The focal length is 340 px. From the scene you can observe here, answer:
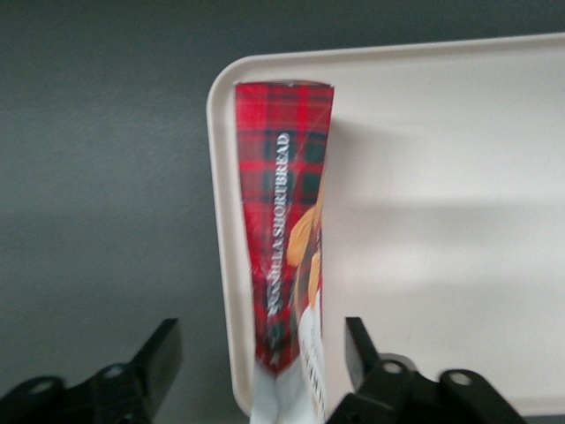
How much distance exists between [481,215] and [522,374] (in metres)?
0.127

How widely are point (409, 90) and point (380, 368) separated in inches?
7.51

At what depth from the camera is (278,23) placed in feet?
0.752

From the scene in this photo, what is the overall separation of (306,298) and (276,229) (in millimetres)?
38

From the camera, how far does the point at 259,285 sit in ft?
0.488

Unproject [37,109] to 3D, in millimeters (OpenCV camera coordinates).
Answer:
(-175, -76, 241)

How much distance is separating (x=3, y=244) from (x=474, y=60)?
0.362m

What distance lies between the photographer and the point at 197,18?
0.230 meters

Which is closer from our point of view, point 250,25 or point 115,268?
point 250,25

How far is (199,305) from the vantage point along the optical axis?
258 millimetres

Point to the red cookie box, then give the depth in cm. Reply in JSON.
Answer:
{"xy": [287, 257], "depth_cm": 14.5}

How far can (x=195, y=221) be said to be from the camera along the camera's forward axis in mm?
249

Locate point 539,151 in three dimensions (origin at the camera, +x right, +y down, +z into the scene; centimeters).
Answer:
(17.6, -4.5, 23.6)

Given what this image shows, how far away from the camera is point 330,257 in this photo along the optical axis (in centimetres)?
24.9

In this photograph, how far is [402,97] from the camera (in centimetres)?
23.3

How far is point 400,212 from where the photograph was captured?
9.58 inches

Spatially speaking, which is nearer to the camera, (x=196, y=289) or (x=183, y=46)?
(x=183, y=46)
